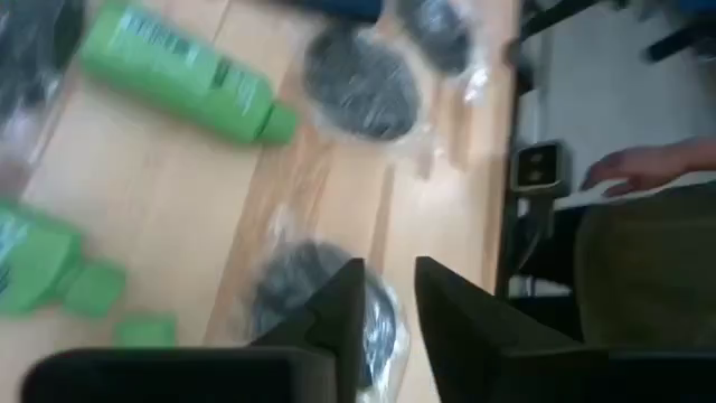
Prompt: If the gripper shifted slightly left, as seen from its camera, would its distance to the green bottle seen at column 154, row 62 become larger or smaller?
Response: smaller

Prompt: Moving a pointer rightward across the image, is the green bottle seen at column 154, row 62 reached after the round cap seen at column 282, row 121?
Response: no

